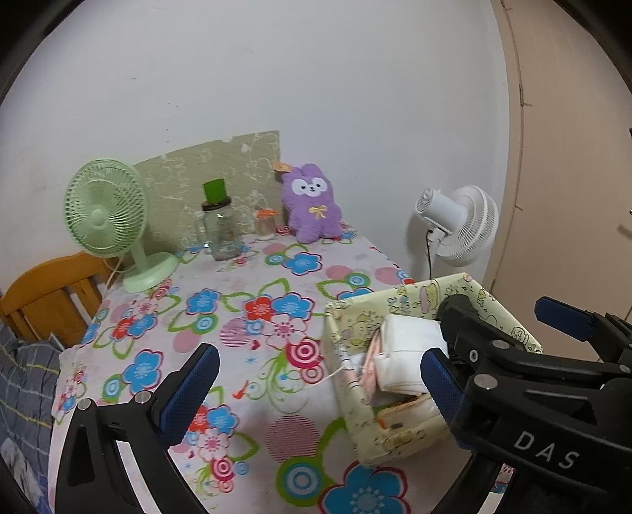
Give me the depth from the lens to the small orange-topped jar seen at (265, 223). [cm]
60.2 centimetres
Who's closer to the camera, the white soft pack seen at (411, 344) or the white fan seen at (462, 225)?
The white soft pack
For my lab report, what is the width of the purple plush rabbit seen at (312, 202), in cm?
12.1 centimetres
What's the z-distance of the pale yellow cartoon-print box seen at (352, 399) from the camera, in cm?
16.6 centimetres
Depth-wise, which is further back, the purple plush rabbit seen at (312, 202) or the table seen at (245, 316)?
The purple plush rabbit
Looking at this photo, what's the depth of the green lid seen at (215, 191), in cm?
47.9 centimetres
